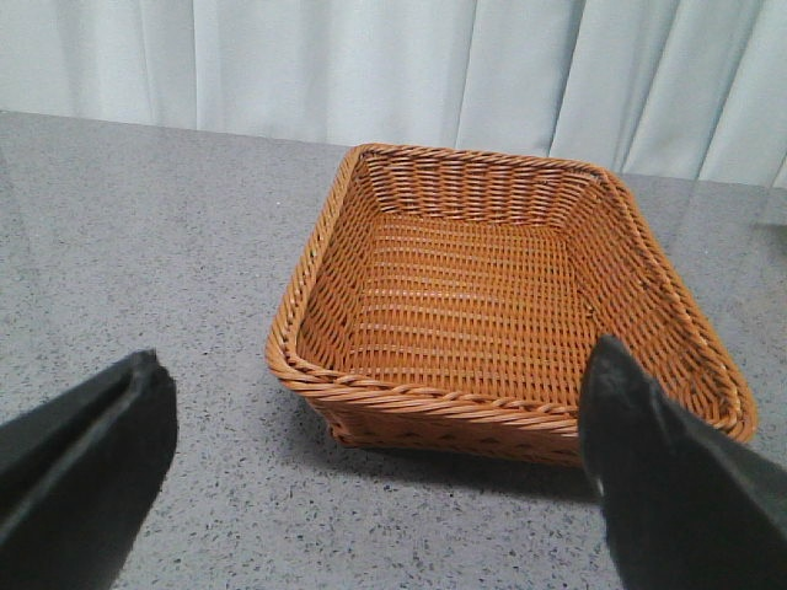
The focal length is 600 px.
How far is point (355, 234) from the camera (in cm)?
47.3
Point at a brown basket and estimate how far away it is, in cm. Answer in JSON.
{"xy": [460, 282], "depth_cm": 47.0}
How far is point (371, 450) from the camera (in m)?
0.33
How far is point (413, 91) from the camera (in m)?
0.71
